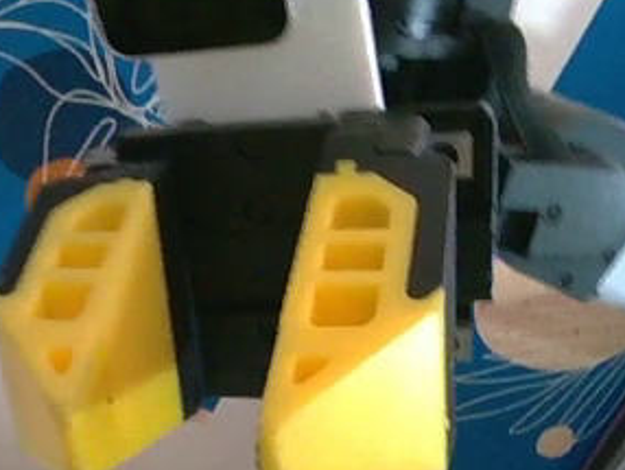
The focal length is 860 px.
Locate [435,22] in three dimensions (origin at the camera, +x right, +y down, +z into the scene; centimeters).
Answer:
(3.4, -6.0, 25.8)

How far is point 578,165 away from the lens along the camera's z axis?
0.939 feet

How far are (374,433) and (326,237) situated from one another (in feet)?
0.126

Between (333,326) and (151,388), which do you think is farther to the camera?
(151,388)

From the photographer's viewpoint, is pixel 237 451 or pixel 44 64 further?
pixel 237 451

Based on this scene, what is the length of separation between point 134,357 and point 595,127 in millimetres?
193

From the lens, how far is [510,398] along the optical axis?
0.804 m

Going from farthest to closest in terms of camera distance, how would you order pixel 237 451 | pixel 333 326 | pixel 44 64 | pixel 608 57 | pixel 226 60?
pixel 237 451, pixel 608 57, pixel 44 64, pixel 226 60, pixel 333 326

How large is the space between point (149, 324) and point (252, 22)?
66mm

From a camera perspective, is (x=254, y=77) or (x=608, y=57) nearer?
(x=254, y=77)

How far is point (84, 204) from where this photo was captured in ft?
0.573

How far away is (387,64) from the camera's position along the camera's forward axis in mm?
256

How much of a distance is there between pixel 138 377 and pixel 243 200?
0.169 ft

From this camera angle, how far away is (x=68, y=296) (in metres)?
0.155

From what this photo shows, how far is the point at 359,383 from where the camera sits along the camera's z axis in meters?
0.130

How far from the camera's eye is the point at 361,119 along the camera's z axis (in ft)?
0.625

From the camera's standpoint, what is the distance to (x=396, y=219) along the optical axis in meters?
0.158

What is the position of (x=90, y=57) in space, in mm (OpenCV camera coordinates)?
(-163, -130, 623)

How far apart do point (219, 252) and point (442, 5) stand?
0.107 m

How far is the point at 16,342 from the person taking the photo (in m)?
0.144

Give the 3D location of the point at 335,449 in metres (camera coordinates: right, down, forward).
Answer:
(0.003, 0.032, 0.129)

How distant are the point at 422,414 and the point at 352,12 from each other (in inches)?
3.43

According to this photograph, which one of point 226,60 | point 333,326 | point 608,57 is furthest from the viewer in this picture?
point 608,57
